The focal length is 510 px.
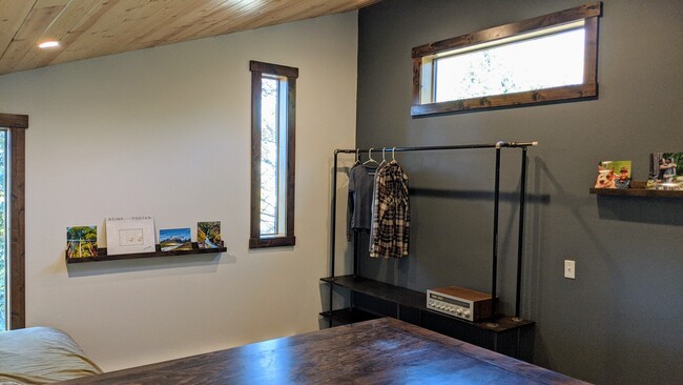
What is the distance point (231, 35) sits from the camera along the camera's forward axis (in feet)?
13.3

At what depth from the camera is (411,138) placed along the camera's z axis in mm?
4246

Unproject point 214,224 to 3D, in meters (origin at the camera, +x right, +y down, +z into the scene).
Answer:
(-1.01, 0.26, 4.05)

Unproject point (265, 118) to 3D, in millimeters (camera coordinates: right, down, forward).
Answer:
(-652, -634, 4355)

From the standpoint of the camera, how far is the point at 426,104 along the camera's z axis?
4.07 meters

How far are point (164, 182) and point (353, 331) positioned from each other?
2214 mm

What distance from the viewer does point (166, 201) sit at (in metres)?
3.85

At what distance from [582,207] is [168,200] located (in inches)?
113

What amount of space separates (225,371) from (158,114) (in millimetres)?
2559

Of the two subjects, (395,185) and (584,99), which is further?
(395,185)

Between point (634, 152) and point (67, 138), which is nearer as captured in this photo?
point (634, 152)

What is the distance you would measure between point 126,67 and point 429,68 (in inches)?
91.0

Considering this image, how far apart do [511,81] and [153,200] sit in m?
2.72

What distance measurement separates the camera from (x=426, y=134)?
411 cm

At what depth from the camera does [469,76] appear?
3840 millimetres

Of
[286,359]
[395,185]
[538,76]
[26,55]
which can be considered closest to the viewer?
[286,359]

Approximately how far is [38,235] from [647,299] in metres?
3.74

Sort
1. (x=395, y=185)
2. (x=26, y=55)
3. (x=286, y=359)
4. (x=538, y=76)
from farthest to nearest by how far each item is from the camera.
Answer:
(x=395, y=185) → (x=538, y=76) → (x=26, y=55) → (x=286, y=359)

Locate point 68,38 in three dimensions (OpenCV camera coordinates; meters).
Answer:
(-1.35, -0.76, 2.52)

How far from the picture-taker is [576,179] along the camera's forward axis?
3084 millimetres

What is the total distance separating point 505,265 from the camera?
3.52 metres

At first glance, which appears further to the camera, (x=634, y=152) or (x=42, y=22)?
(x=634, y=152)

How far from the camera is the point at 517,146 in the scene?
10.5 ft
